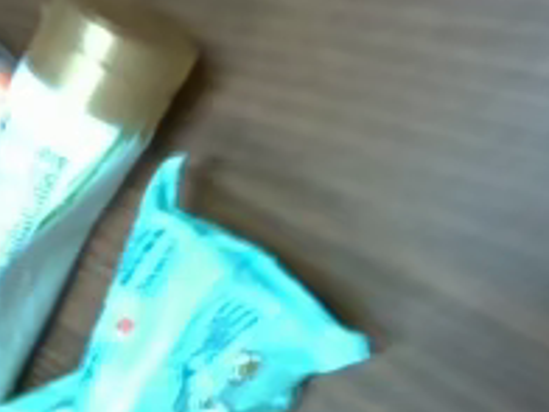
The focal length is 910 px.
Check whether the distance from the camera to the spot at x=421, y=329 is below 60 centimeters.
yes

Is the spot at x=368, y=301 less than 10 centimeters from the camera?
no

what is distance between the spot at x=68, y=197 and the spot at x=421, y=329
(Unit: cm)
~10.8 centimeters

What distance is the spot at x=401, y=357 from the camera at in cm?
~28.3 centimeters

